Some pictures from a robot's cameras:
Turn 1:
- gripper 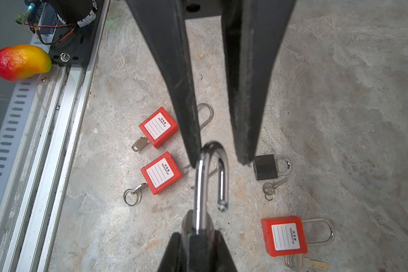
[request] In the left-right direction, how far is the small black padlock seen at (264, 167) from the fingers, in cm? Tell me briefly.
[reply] It's 10.5 cm right.
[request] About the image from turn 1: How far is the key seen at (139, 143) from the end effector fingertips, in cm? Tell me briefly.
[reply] roughly 21.4 cm
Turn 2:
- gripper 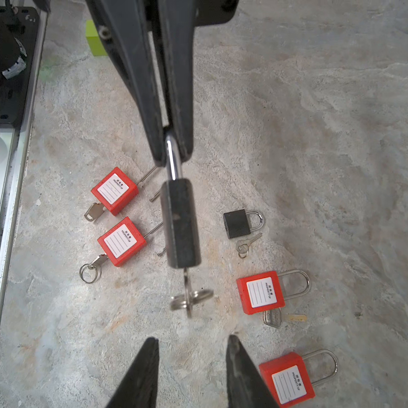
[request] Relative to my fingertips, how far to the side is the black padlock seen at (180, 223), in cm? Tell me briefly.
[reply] I'd say 0.1 cm left.
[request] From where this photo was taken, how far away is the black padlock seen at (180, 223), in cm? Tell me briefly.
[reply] About 7.6 cm.
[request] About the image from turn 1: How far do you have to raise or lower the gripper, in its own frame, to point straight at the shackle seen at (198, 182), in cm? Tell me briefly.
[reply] Go 3.8 cm up.
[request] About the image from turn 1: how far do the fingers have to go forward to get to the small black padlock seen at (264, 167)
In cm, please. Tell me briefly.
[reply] Approx. 16.1 cm.
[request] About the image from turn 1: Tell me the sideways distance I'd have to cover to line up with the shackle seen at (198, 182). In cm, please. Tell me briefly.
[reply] Roughly 0.4 cm right.
